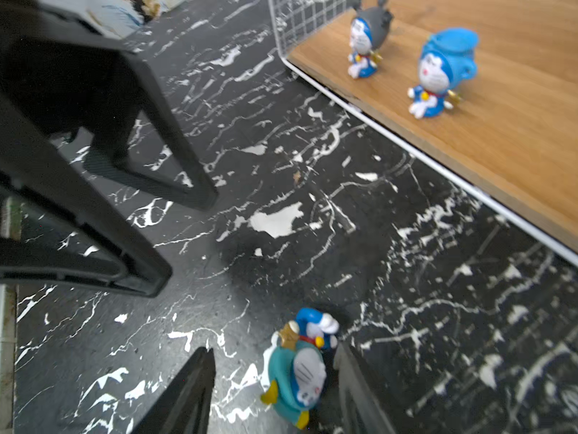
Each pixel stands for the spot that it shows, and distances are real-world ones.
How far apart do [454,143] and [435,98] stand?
1.22 inches

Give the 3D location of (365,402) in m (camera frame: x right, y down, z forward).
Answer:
(0.025, 0.057, 0.080)

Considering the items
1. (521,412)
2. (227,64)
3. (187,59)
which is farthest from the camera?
(187,59)

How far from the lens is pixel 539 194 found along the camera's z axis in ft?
0.475

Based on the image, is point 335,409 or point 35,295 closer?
point 335,409

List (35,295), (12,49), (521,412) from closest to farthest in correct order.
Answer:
(12,49)
(521,412)
(35,295)

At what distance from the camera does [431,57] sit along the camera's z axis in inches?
5.95

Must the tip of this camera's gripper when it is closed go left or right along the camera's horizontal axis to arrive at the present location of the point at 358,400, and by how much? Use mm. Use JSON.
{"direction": "right", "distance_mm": 29}

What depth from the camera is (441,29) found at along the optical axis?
0.227 metres

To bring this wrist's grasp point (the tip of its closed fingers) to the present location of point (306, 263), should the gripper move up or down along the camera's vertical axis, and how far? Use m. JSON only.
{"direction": "up", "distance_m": 0.023}

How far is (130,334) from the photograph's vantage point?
0.163 m

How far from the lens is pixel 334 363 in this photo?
13.4 cm

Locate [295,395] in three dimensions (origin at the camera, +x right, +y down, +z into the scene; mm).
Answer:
(3, 77, 112)

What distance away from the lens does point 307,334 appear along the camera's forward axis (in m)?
0.134

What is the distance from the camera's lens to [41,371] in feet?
0.532

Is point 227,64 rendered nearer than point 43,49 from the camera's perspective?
No

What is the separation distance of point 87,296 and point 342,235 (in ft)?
0.663

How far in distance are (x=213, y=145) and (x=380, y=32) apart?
16.2 centimetres

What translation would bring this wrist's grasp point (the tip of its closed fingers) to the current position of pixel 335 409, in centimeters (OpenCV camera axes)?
(2.8, 4.0, 3.0)

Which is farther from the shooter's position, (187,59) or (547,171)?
(187,59)

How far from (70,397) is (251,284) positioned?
13.7 centimetres

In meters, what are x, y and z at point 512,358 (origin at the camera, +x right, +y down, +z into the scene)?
(0.108, 0.064, 0.123)

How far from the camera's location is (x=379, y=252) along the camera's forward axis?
158 millimetres

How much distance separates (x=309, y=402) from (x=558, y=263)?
5.87 inches

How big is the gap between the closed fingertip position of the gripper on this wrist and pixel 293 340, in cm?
4.0

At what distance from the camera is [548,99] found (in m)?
0.172

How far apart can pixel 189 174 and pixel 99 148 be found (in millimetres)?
48
